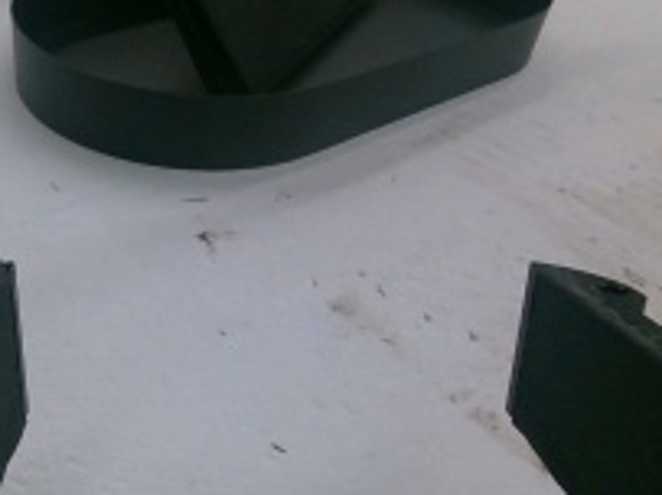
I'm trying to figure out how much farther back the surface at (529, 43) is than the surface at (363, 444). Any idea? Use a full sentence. The surface at (529, 43) sits deeper in the scene than the surface at (363, 444), by 203 millimetres.
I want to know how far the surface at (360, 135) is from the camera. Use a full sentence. The depth of the surface at (360, 135) is 305 millimetres.
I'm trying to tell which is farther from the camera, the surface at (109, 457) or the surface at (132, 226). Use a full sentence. For the surface at (109, 457) versus the surface at (132, 226), the deeper object is the surface at (132, 226).
